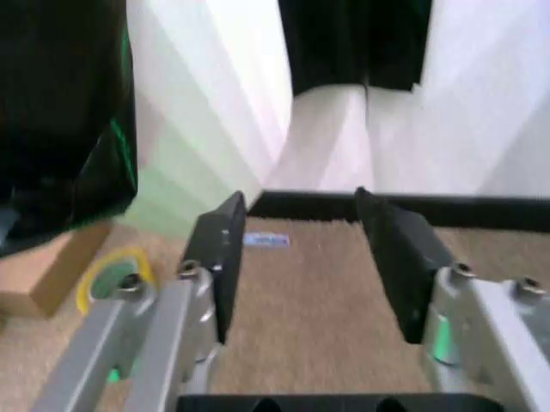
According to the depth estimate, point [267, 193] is 56.9 cm from the camera.
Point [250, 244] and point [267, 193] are 8.5 cm apart.
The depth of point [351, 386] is 36.5 cm.
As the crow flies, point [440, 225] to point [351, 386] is 28.8 cm.
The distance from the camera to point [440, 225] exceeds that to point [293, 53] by 10.5 cm.
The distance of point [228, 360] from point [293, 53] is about 34.7 cm.
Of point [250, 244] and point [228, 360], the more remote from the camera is point [250, 244].
